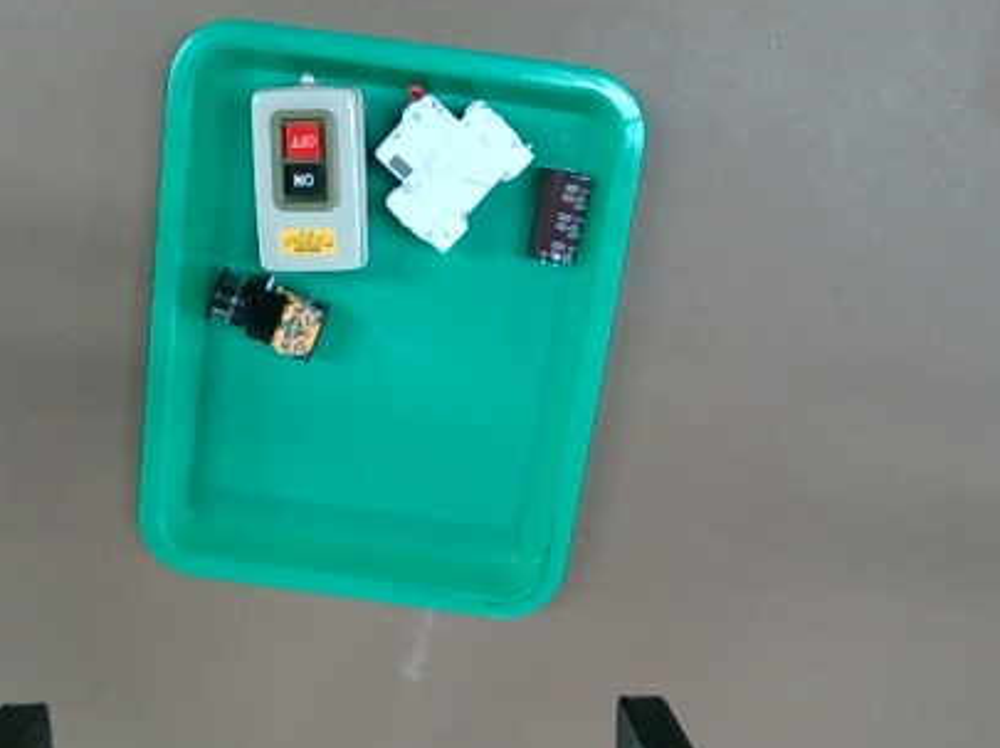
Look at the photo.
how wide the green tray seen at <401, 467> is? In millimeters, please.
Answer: 264 millimeters
